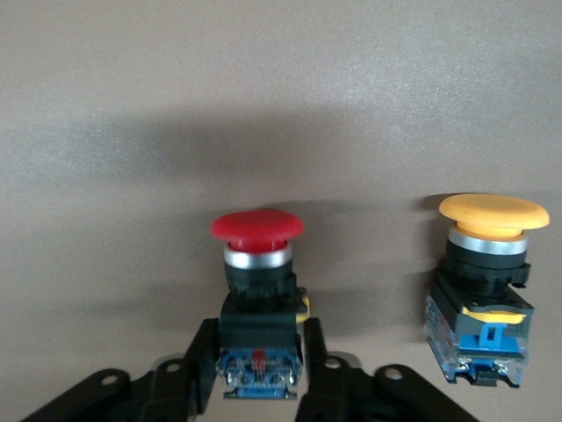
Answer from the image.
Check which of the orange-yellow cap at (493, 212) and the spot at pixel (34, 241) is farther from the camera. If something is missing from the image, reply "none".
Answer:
The spot at pixel (34, 241).
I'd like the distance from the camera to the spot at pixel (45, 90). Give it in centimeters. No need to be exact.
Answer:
16 centimeters.
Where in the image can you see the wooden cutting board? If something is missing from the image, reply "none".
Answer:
none
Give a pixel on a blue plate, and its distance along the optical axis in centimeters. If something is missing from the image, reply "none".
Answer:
none
